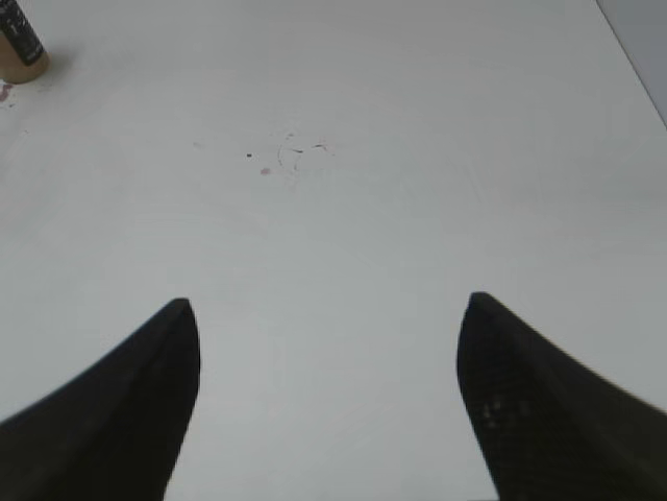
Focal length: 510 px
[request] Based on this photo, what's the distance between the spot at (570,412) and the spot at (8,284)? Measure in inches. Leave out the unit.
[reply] 16
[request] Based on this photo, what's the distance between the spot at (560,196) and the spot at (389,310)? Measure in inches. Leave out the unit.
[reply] 7
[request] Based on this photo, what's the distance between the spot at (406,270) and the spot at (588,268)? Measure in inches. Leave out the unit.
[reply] 5
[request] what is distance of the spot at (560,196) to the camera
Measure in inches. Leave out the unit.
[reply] 16
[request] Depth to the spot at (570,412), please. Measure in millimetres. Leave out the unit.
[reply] 74
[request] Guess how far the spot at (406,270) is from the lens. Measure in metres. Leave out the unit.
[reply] 0.37
